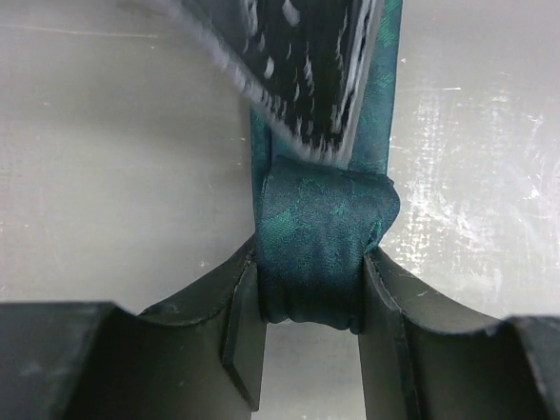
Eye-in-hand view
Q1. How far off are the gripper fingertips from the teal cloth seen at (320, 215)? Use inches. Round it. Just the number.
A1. 2

